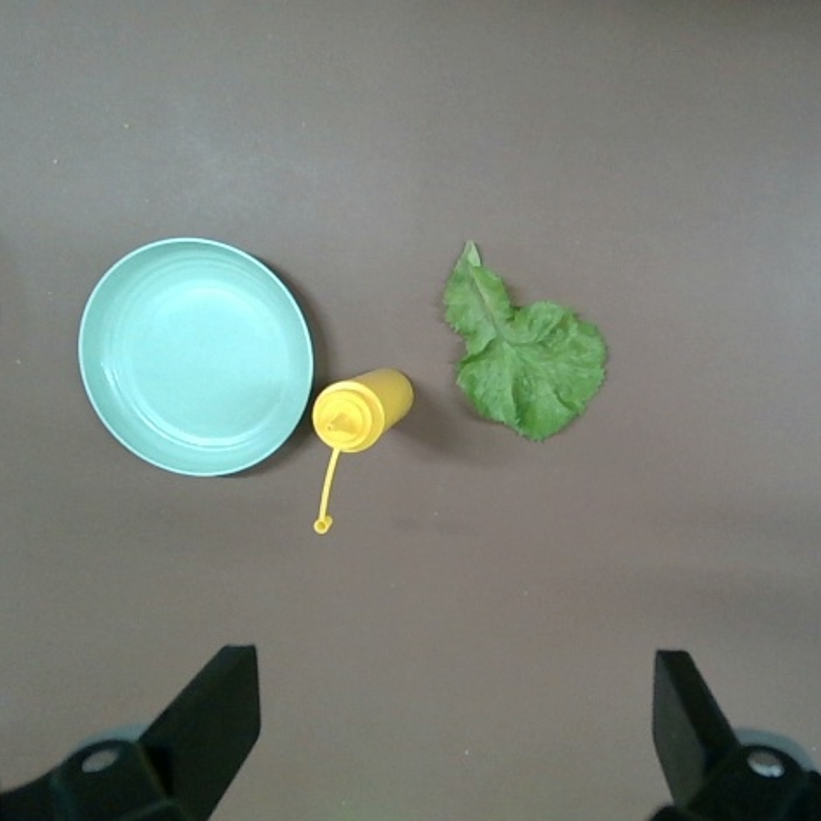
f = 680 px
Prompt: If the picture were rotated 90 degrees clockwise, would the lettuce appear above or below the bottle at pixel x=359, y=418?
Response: Below.

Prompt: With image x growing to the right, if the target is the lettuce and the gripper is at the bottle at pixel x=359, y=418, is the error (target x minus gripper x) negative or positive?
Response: Positive.

